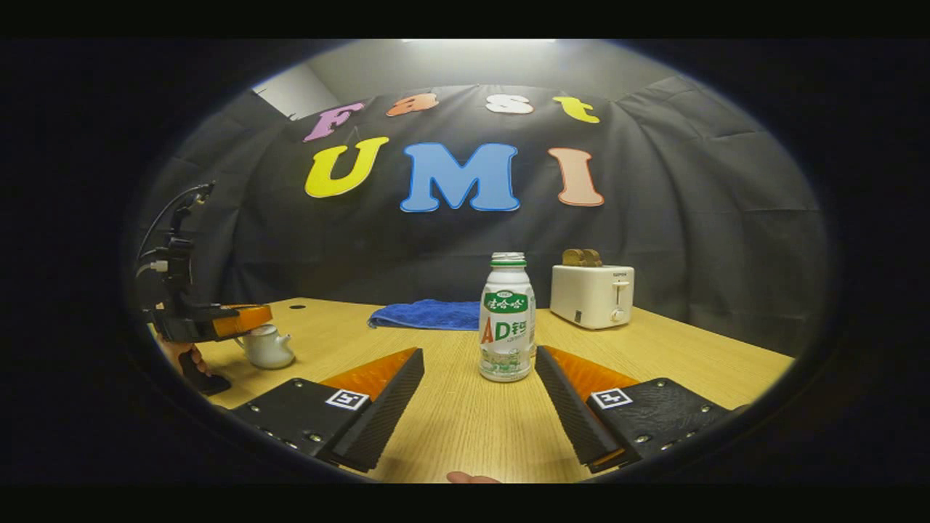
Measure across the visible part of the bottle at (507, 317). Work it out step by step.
Actual size ≈ 6.2 cm
Endpoints: (479, 317), (535, 317)
Size in the image = 535 − 479 = 56 px
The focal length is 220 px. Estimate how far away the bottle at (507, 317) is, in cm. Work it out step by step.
Depth = focal length × actual size ÷ size in the image = 220 × 6.2 ÷ 56 = 24.4 cm
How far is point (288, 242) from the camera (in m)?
0.521
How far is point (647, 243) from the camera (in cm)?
58.5
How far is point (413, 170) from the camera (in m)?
0.583
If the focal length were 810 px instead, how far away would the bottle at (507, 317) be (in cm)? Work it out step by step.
Depth = focal length × actual size ÷ size in the image = 810 × 6.2 ÷ 56 = 89.7 cm
